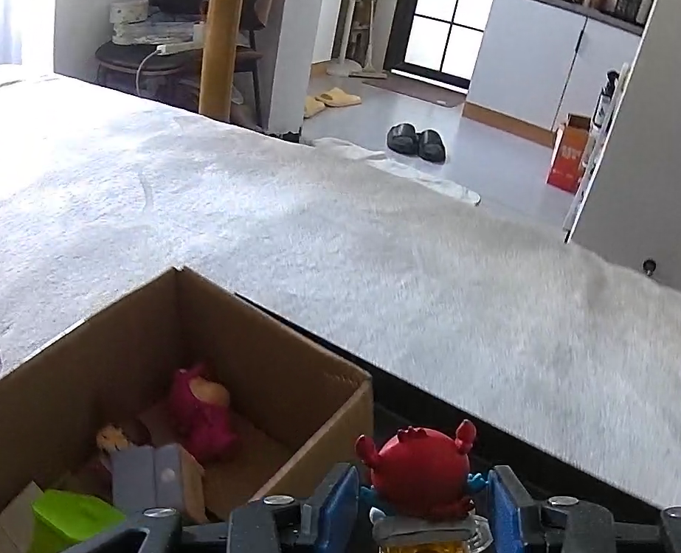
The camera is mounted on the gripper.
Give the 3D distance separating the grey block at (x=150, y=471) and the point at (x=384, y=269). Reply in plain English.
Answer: Taking depth into account, the grey block at (x=150, y=471) and the point at (x=384, y=269) are 35.6 centimeters apart.
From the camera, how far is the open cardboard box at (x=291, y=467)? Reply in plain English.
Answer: Relative to the camera, the open cardboard box at (x=291, y=467) sits at a depth of 22.4 centimeters.
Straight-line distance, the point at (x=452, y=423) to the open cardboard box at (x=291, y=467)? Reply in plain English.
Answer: The point at (x=452, y=423) and the open cardboard box at (x=291, y=467) sit about 16.0 centimeters from each other.
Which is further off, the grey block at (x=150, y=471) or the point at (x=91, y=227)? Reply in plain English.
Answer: Of the two, the grey block at (x=150, y=471) and the point at (x=91, y=227), the farther is the point at (x=91, y=227).
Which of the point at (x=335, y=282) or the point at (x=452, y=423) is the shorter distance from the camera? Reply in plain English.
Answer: Comparing how far the point at (x=335, y=282) and the point at (x=452, y=423) are from the camera, the nearer is the point at (x=452, y=423).
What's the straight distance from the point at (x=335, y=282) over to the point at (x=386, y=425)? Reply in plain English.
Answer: The segment joining the point at (x=335, y=282) and the point at (x=386, y=425) has a length of 20.1 centimeters.
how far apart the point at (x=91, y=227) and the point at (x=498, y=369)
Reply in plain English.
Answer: In the real scene, the point at (x=91, y=227) and the point at (x=498, y=369) are separated by 45.2 centimeters, point to point.
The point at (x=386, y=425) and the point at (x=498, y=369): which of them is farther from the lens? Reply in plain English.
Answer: Between the point at (x=386, y=425) and the point at (x=498, y=369), the greater distance from the camera belongs to the point at (x=498, y=369).
